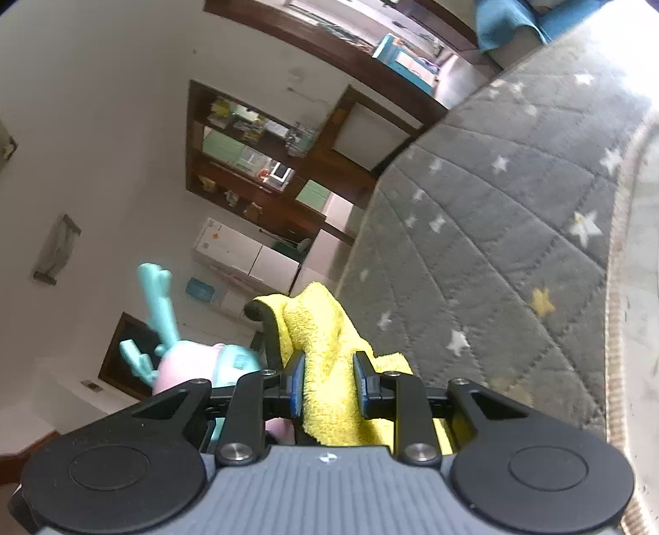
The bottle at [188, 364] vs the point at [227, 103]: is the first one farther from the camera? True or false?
False

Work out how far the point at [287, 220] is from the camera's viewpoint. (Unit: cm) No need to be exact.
452

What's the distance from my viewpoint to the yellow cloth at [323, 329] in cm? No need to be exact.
12

